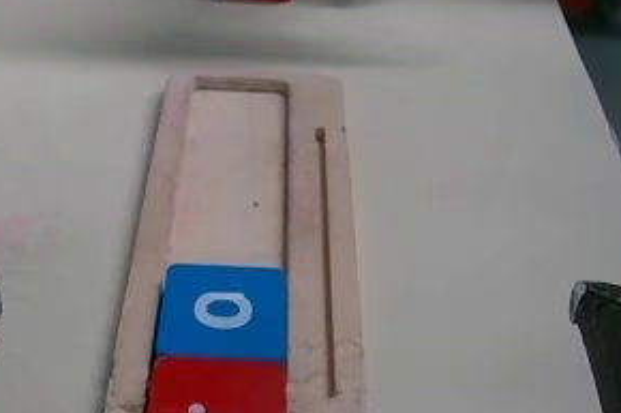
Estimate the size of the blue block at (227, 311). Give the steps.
Real size ≈ 3.4 cm
Opposite edges: (161, 309), (285, 314)
Size in pixels = √((285 - 161)² + (314 - 309)²) = 124 px
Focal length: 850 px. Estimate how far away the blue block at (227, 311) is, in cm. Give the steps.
Depth = focal length · real size / size in pixels = 850 · 3.4 / 124 = 23.3 cm
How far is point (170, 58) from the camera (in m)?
0.337
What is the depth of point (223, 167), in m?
0.289
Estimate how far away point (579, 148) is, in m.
0.307
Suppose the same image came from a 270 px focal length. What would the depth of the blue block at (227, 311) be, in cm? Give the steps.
Depth = focal length · real size / size in pixels = 270 · 3.4 / 124 = 7.4 cm
